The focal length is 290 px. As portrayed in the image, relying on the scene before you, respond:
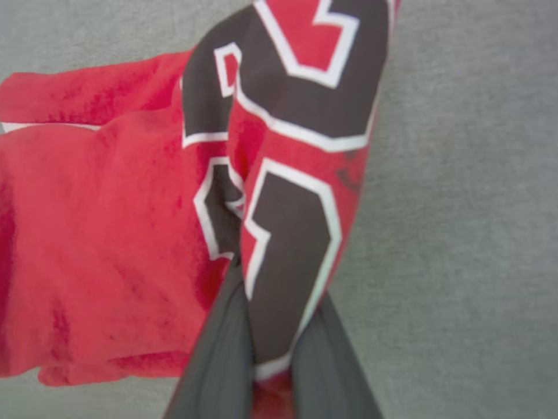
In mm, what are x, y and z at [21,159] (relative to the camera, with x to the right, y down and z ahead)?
(-133, -26, 137)

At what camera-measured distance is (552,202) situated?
0.383 ft

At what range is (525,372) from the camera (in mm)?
119

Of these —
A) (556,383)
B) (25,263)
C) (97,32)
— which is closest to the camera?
(556,383)

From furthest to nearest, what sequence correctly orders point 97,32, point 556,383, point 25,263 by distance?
point 97,32 > point 25,263 > point 556,383

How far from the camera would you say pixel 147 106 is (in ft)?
0.454

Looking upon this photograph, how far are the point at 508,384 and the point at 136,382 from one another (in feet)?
0.631

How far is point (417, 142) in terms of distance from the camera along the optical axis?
129 mm

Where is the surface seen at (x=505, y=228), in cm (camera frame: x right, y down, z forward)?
(9.6, 0.8, 12.1)

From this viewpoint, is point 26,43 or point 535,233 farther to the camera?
point 26,43

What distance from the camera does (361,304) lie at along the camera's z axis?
135 millimetres

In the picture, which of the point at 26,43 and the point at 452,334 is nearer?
the point at 452,334

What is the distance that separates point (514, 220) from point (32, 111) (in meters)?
0.247

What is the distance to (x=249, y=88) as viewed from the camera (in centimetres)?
7.3

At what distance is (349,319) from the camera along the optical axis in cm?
13.6

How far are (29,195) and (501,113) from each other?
0.226m

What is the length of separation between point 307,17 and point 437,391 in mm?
156

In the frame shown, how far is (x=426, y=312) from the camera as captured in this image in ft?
0.421

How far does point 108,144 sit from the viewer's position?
0.419ft

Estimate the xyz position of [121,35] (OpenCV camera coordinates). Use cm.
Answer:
(-9.7, -10.8, 16.7)

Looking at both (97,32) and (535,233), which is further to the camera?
(97,32)

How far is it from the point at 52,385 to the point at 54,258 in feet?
0.342
